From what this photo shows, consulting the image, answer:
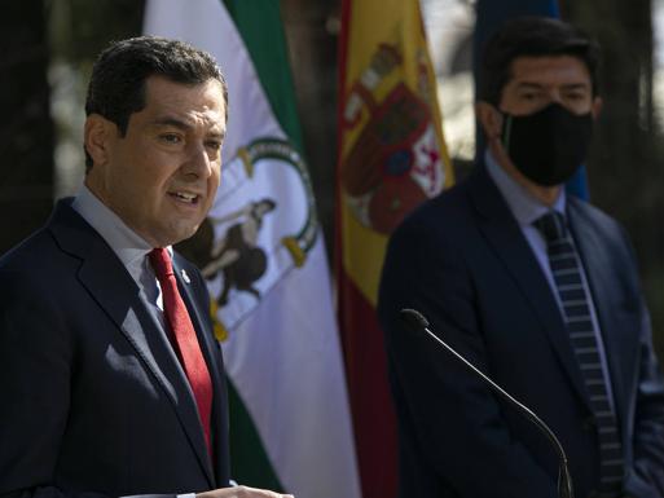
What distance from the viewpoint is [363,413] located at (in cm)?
895

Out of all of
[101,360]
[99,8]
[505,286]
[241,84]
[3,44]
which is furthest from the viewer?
[99,8]

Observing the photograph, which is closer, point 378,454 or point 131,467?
point 131,467

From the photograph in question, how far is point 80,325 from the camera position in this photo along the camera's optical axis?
4.52 m

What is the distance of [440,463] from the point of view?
668cm

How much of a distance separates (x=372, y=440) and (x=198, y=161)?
4147mm

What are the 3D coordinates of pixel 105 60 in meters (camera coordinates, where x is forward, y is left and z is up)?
(4.81, 0.40, 0.33)

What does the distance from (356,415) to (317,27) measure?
10.8ft

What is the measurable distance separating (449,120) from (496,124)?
4.75 meters

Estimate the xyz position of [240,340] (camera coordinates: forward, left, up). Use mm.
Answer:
(8141, 274, -274)

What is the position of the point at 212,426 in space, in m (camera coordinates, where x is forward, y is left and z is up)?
(5.01, 0.22, -0.33)

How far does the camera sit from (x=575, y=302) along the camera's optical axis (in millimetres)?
7047

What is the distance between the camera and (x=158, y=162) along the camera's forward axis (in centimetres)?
481

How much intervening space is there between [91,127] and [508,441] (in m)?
2.00

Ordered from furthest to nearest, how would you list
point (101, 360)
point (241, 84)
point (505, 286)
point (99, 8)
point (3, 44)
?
point (99, 8) > point (3, 44) > point (241, 84) > point (505, 286) > point (101, 360)

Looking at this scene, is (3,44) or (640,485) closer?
(640,485)

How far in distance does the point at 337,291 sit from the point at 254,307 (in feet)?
3.28

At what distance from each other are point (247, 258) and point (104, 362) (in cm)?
367

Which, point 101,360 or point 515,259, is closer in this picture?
point 101,360

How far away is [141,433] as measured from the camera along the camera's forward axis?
4582 mm

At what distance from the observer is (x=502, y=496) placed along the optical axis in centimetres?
648

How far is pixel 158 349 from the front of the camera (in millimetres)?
4715

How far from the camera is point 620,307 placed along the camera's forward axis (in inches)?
286
